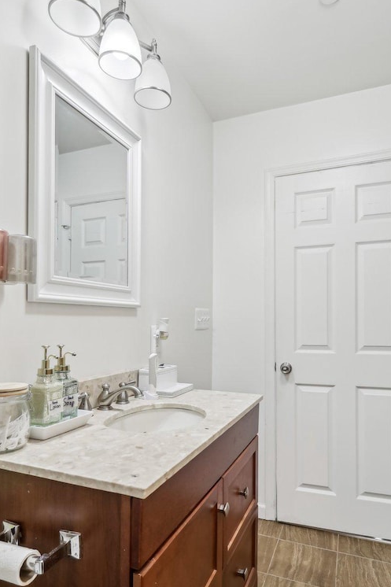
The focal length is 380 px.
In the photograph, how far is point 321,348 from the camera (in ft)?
7.14

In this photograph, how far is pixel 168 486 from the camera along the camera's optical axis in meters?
0.78

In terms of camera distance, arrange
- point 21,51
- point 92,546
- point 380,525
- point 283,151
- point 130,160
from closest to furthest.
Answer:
1. point 92,546
2. point 21,51
3. point 130,160
4. point 380,525
5. point 283,151

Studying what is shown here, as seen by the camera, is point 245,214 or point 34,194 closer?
point 34,194

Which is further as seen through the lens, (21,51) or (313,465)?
(313,465)

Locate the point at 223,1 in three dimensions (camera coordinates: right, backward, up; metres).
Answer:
(0.12, -1.65, 1.20)

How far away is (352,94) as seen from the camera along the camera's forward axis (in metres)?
2.22

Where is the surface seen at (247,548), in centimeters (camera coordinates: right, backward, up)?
(19, -135, -93)

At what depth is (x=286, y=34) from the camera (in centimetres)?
182

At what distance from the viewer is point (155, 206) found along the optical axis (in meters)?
1.82

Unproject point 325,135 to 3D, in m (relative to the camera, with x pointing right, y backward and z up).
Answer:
(0.76, -2.26, 0.92)

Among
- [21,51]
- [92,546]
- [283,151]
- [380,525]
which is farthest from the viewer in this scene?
[283,151]

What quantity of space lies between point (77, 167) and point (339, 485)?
2.06 meters

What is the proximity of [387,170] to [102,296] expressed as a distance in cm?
169

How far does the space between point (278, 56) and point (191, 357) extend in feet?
5.30

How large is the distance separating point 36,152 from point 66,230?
0.79 ft

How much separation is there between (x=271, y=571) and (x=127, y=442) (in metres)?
1.35

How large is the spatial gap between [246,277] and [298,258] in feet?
1.11

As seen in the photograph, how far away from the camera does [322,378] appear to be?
2158mm

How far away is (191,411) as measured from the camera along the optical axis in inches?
52.2

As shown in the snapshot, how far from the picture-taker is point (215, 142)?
8.41ft

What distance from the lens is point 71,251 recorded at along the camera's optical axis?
128cm

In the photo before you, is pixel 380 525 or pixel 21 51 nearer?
pixel 21 51
